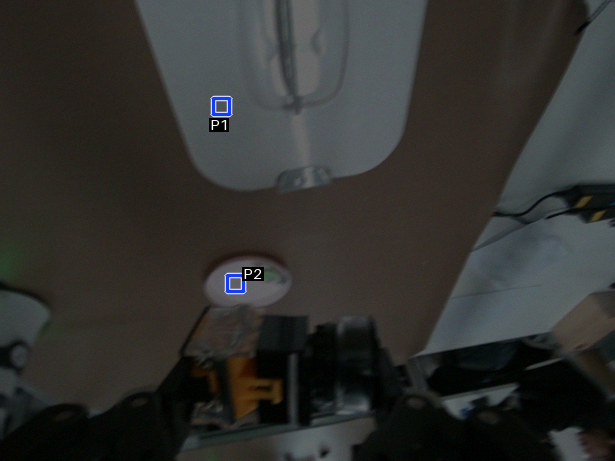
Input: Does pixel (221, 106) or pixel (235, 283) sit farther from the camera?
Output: Pixel (235, 283)
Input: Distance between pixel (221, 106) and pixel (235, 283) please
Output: Approx. 51.5 cm
